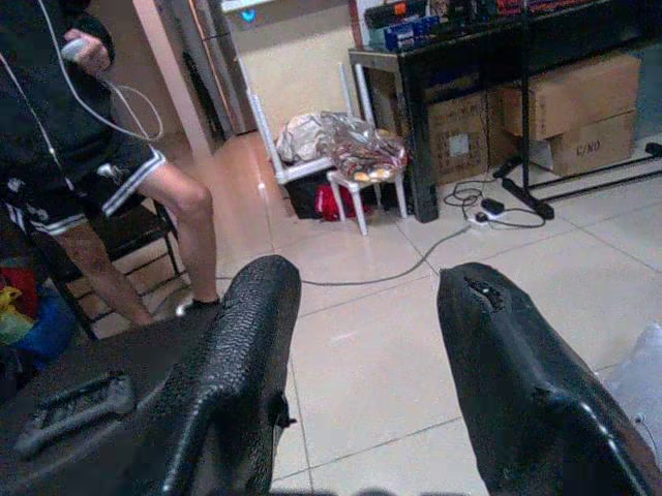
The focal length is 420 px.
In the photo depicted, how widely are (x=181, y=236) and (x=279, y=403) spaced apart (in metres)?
1.264

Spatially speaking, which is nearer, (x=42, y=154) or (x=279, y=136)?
(x=42, y=154)

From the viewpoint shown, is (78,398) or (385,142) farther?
(385,142)

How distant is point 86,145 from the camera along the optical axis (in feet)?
3.373

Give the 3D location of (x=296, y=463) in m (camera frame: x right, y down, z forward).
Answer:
(-0.096, 0.511, 0.998)

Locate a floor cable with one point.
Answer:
(403, 274)

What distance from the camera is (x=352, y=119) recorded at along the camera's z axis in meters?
1.792

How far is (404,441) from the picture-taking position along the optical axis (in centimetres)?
97.8

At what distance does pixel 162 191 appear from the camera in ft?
3.723

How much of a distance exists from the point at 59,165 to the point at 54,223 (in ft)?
0.558

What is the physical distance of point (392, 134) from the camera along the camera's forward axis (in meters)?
1.705

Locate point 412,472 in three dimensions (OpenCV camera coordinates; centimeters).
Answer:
(16.1, 48.8, 91.3)

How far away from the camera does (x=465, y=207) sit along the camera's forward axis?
181.3 centimetres

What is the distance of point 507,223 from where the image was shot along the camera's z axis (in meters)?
1.648

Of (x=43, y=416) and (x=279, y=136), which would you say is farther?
(x=279, y=136)

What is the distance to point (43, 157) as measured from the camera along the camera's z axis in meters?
0.995

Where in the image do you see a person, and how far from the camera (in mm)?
(94, 134), 1028 mm

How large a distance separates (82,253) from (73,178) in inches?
9.18
